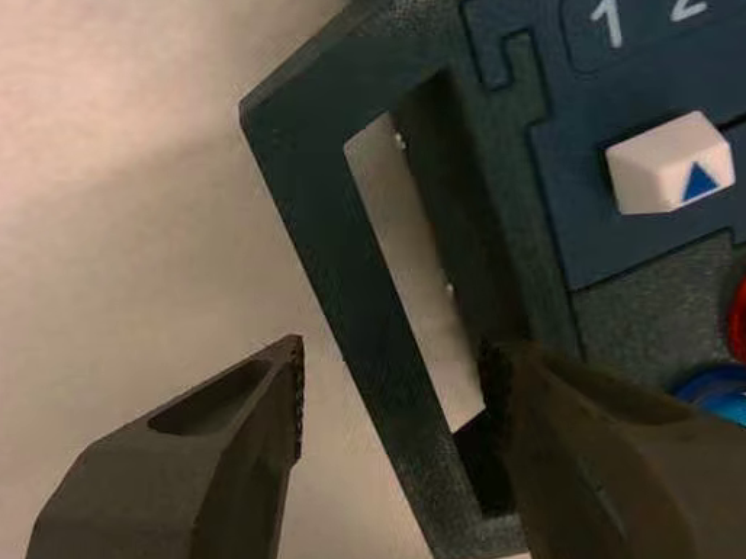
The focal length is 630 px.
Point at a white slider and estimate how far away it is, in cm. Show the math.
Pixel: (669, 163)
Edge pixels: (653, 128), (686, 206)
Span in pixels = √((686 - 653)² + (206 - 128)²) = 85 px
True span ≈ 1.6 cm
Depth = focal length · true span / span in pixels = 630 · 1.6 / 85 = 11.9 cm
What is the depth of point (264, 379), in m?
0.109
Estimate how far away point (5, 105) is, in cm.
18.0
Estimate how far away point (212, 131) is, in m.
0.193
